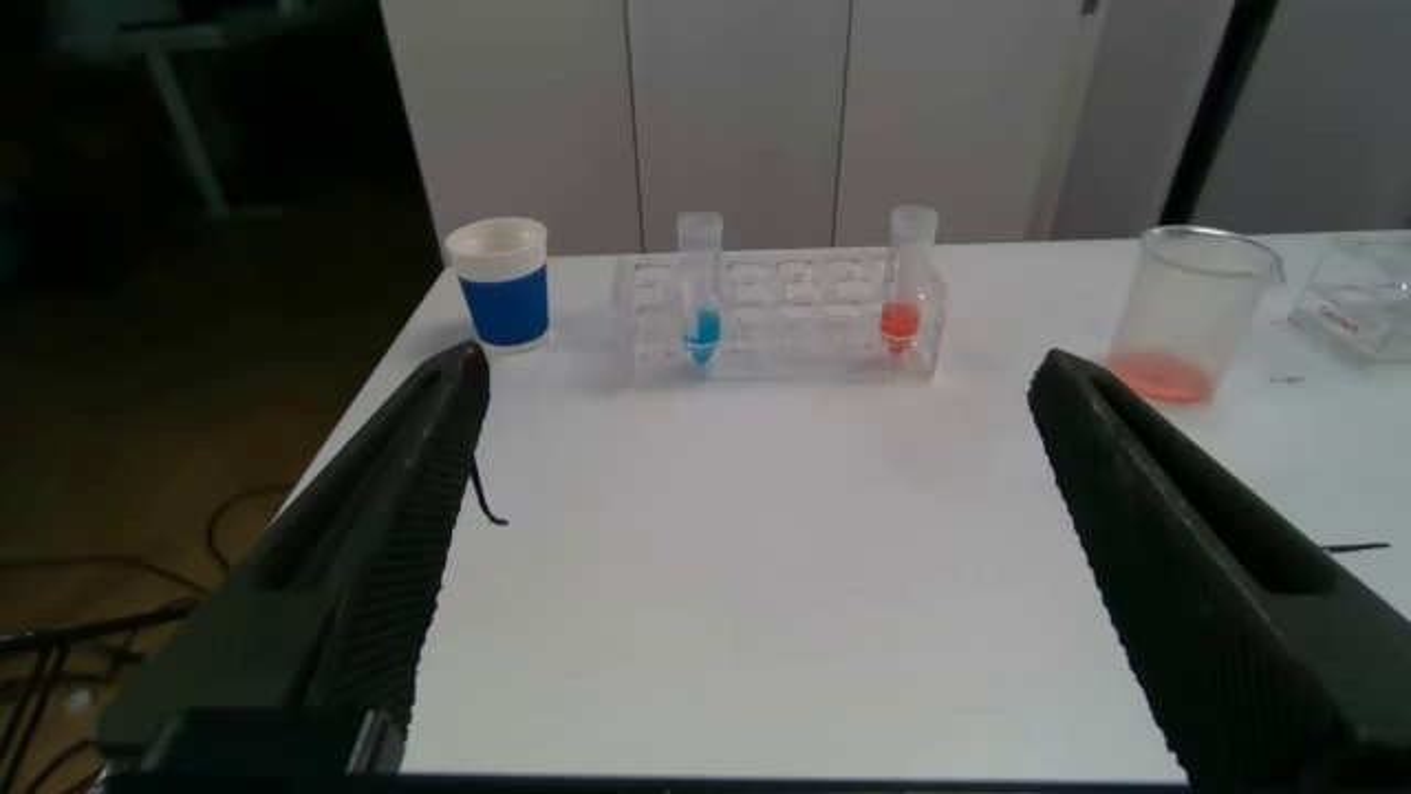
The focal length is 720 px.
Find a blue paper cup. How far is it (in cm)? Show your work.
Pixel: (497, 250)
Endpoints: (495, 219), (499, 349)
Span in the image = √((499 - 495)² + (349 - 219)²) = 130 px
Actual span ≈ 10.5 cm
Distance from the camera = focal length · actual span / span in the image = 720 · 10.5 / 130 = 58.2 cm
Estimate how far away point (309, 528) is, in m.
0.080
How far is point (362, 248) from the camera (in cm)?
275.2
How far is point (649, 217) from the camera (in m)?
1.448
